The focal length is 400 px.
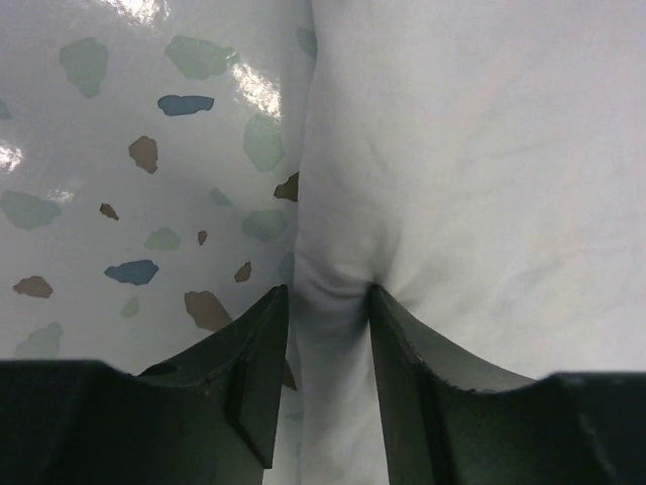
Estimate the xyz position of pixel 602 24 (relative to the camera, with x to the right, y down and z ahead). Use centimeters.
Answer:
(9.6, -7.9, 13.8)

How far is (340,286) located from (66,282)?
90mm

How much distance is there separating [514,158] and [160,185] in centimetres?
12.4

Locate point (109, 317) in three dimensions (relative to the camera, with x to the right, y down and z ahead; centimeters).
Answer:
(-7.6, 2.4, 13.5)

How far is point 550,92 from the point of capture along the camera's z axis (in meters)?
0.142

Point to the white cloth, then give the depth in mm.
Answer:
[474,152], 140 mm

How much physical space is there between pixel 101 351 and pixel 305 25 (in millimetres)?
129

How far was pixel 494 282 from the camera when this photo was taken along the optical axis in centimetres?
16.1

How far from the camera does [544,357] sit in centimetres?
18.9

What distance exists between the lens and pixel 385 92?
0.394 ft

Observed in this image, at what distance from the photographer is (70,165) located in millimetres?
117

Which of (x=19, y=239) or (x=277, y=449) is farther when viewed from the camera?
(x=277, y=449)

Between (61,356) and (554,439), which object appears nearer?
(554,439)

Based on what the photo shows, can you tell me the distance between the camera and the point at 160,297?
0.138 meters

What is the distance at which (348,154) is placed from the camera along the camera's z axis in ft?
0.404

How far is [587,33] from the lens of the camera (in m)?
0.138

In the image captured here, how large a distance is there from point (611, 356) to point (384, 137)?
0.179 m
